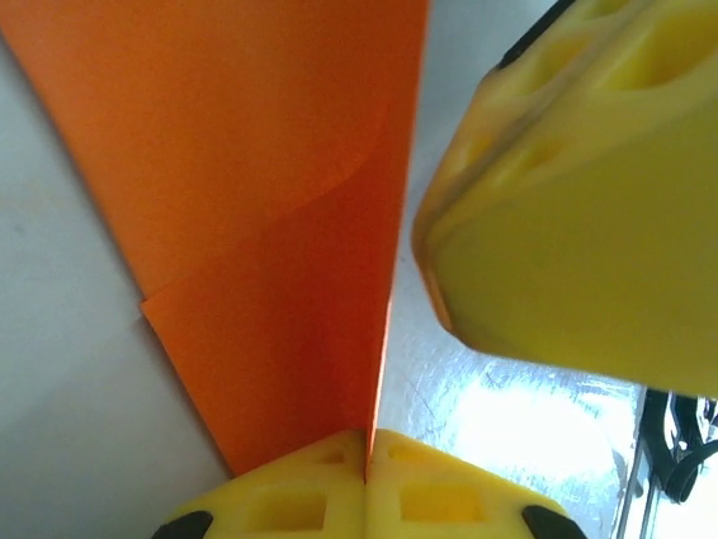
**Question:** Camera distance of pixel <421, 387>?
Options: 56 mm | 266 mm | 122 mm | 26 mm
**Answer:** 122 mm

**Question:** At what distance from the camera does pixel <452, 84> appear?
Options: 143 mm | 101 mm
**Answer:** 143 mm

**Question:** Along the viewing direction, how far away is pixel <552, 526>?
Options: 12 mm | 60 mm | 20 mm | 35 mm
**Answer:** 60 mm

